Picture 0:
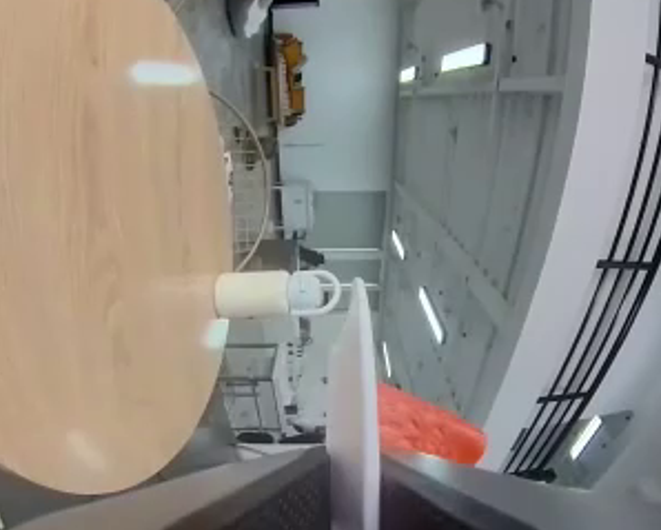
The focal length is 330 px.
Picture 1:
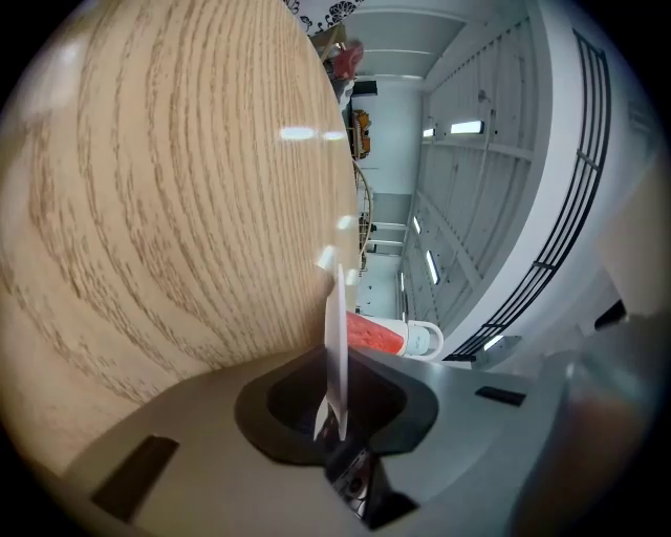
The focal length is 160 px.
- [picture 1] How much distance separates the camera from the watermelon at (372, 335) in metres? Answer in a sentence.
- The watermelon at (372, 335) sits 0.13 m from the camera.
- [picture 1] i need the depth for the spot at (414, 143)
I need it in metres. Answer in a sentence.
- Looking through the camera, the spot at (414, 143) is about 3.77 m away.
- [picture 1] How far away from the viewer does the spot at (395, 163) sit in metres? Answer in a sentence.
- From the lens, the spot at (395, 163) is about 4.30 m away.
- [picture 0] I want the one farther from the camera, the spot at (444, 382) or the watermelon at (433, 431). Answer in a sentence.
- Between the spot at (444, 382) and the watermelon at (433, 431), the greater distance from the camera belongs to the spot at (444, 382).
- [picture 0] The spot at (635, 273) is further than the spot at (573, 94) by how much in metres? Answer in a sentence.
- The spot at (635, 273) is farther from the camera than the spot at (573, 94) by 0.49 m.
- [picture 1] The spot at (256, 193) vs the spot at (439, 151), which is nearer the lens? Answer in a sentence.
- The nearer to the camera, of the spot at (256, 193) and the spot at (439, 151), is the spot at (256, 193).
